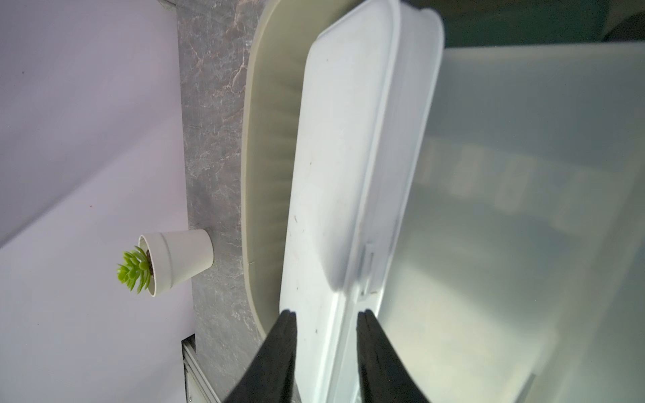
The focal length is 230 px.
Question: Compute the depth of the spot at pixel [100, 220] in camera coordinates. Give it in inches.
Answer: Estimated at 15.7 in.

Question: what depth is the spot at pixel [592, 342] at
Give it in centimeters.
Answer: It's 10.5 cm away.

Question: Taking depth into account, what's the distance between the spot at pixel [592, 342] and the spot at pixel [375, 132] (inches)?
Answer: That's roughly 5.5 in.

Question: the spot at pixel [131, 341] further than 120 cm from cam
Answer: No

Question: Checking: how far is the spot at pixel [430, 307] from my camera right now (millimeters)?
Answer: 152 mm or so.

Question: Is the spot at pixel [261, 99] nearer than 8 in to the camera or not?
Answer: Yes

